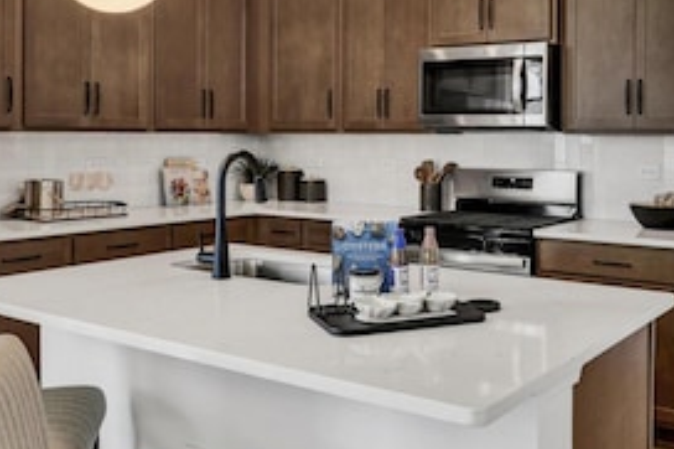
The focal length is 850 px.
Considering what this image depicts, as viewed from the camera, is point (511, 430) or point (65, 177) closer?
point (511, 430)

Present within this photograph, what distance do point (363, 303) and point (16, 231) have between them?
2516mm

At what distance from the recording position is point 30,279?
2.64m

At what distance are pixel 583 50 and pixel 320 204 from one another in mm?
1973

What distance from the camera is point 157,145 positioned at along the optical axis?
208 inches

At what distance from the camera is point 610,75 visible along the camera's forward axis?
3.86m

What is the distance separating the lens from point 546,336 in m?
1.80

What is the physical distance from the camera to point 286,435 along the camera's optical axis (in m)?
2.13

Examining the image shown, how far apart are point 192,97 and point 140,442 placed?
2872 millimetres

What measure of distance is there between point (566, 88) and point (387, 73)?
45.8 inches

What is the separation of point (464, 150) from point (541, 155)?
501mm

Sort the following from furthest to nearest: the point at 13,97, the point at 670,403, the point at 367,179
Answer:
1. the point at 367,179
2. the point at 13,97
3. the point at 670,403

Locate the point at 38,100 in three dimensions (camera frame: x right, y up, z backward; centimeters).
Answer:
(-143, 62, -433)

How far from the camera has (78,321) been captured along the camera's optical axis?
6.76 feet

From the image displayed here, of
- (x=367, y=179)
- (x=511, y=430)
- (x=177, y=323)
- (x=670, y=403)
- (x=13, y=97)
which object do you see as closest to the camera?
(x=511, y=430)

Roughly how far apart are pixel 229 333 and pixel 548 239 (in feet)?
7.34

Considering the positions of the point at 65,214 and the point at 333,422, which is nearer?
the point at 333,422

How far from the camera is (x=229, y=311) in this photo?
83.7 inches

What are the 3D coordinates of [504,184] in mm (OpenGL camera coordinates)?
(920, 218, -4584)

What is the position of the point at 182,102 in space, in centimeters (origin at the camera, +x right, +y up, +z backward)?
(-87, 71, -500)

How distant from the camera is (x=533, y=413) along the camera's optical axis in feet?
5.34

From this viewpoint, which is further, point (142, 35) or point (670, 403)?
point (142, 35)

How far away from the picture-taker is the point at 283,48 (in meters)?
5.28
